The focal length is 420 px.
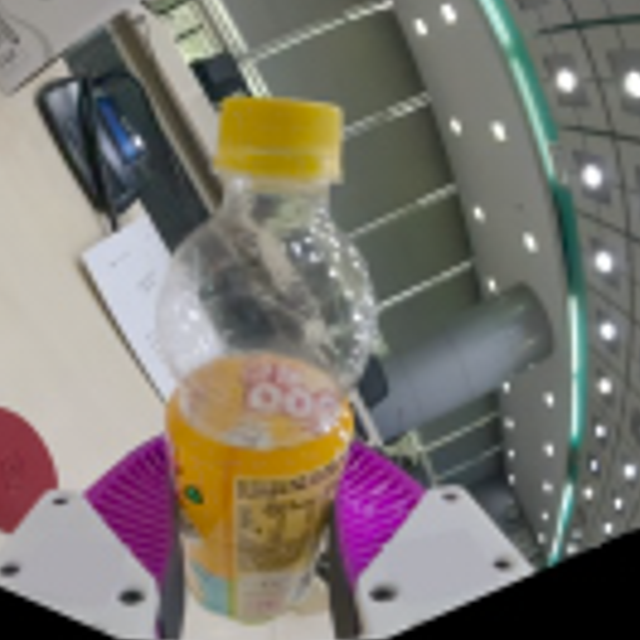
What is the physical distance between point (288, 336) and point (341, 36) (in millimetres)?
5375

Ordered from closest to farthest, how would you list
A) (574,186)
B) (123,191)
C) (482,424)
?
(123,191), (574,186), (482,424)

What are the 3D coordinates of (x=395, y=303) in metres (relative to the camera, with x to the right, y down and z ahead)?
(1.180, -0.246, 6.550)

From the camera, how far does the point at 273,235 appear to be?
87mm

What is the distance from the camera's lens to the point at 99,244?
1.415 ft

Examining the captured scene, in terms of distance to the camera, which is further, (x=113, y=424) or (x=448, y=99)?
(x=448, y=99)

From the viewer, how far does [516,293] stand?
15.812 feet

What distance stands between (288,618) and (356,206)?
5468 mm

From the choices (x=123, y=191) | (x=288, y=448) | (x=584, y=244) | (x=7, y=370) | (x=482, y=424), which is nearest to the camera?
(x=288, y=448)

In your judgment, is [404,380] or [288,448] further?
[404,380]

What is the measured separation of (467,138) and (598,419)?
3.60 meters

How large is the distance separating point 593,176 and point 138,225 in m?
3.23

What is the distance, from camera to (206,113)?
6.112ft

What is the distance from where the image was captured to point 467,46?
3265 mm

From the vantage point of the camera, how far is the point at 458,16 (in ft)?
10.02

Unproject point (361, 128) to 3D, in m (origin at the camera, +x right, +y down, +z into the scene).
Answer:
(0.586, -2.389, 4.977)

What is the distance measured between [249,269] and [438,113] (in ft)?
18.73

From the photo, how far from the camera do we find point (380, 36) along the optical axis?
14.239 feet

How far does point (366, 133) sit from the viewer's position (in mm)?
5029

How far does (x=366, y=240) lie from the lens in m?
5.88

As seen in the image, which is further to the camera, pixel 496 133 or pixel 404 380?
pixel 404 380

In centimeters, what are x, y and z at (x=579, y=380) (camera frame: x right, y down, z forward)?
(305.9, 78.7, 420.6)

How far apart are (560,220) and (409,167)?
8.272ft
